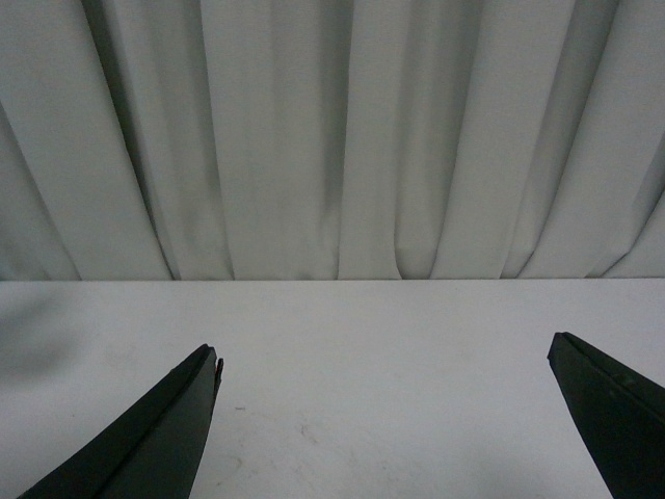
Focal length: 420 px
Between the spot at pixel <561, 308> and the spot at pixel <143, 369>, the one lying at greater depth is the spot at pixel <561, 308>.
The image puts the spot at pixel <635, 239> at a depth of 533 mm.
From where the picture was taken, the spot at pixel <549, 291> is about 552 mm away.
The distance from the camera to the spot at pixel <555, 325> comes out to 496 mm.
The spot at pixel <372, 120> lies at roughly 420 mm from the camera.
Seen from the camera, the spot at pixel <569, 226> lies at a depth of 503 mm.
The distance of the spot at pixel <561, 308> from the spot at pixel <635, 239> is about 135 mm.
